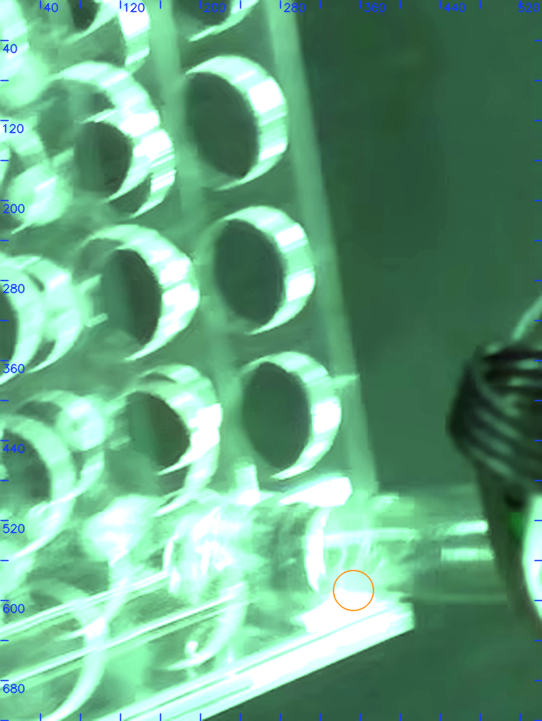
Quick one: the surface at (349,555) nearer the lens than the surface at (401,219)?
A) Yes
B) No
A
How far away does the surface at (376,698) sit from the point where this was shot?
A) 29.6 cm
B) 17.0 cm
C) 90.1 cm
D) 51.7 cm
A
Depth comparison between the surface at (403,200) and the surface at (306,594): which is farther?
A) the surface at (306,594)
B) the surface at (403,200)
B
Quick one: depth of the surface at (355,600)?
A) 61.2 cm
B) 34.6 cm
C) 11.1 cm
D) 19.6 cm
D
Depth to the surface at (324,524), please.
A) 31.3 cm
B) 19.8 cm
B
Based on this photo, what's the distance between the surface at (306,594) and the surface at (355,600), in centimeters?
0.8 cm
